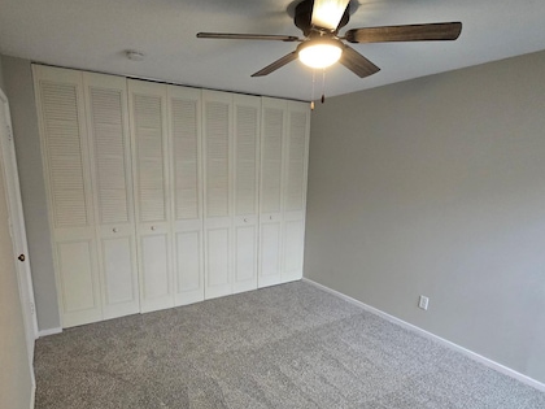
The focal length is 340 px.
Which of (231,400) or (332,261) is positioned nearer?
(231,400)

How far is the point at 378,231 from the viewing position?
3619 millimetres

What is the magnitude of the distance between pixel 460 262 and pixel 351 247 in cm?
121

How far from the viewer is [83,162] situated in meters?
3.00

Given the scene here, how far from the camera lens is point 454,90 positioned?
9.72ft

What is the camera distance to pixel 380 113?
3.55m

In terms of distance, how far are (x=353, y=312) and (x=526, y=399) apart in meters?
1.62

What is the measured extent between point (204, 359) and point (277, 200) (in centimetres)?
222

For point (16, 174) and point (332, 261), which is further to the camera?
point (332, 261)

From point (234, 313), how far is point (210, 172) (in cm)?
156

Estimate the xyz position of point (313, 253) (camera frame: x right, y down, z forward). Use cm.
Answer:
(54, 69, 448)

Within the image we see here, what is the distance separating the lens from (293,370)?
8.25 feet

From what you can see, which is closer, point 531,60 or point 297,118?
point 531,60

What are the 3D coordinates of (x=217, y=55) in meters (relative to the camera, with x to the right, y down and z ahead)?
(-0.41, -1.06, 2.55)

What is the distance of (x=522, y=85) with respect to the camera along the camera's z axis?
2581mm

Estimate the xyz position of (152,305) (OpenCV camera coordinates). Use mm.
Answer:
(-1302, 1107, 3469)

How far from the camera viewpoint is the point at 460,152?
2.94 m

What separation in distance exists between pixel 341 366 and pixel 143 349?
167 centimetres

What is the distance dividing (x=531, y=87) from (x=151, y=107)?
3.08 meters

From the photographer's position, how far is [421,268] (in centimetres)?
322

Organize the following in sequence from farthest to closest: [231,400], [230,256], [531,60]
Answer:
[230,256]
[531,60]
[231,400]

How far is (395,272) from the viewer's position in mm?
3444

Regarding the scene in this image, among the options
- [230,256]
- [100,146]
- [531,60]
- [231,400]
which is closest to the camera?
[231,400]
